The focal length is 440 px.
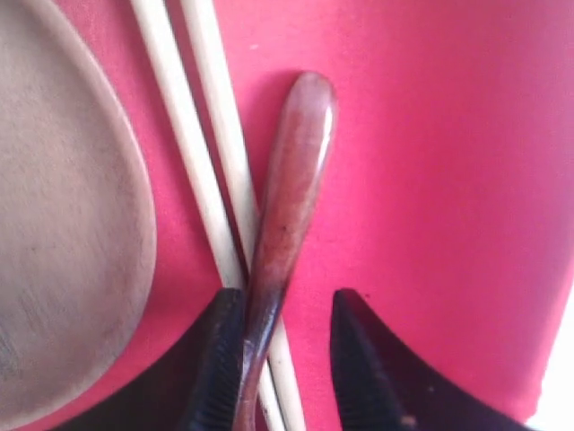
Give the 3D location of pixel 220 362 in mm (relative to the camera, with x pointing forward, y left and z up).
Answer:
(85, 12, -31)

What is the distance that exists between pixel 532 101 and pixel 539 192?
0.083 ft

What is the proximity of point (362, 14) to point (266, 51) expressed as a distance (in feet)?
0.078

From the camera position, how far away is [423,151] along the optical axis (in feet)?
0.386

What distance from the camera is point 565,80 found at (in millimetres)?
108

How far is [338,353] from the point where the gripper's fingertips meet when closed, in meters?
0.018

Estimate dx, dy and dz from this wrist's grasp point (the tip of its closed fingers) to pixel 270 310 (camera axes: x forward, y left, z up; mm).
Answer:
(1, 6, 3)

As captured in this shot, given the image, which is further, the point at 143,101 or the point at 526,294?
the point at 526,294

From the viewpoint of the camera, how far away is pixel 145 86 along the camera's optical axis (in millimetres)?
106

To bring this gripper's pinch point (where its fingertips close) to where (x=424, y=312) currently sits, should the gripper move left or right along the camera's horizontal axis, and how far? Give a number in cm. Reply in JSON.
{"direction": "right", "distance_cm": 4.2}

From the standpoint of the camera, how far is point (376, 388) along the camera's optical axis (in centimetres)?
7.4

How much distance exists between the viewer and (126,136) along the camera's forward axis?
0.105m

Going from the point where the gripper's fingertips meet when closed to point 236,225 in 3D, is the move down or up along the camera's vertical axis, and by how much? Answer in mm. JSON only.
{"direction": "up", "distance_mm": 26}

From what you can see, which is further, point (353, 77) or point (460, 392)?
point (353, 77)

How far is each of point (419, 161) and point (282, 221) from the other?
0.133ft

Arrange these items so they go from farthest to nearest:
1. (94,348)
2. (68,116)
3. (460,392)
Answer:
(94,348), (68,116), (460,392)

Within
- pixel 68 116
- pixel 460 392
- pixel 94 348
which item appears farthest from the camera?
pixel 94 348

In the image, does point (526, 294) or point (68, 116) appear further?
point (526, 294)

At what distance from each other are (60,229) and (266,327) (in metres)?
0.060

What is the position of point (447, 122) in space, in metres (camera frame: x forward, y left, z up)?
(0.115, -0.042, 0.019)

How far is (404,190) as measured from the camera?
0.401 feet

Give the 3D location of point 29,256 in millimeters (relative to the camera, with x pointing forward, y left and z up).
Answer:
(119, 68, -15)

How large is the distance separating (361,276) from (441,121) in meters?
0.050

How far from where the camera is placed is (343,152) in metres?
0.117

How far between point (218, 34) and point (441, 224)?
79 mm

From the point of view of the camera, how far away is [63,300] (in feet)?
0.407

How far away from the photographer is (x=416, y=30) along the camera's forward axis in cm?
10.5
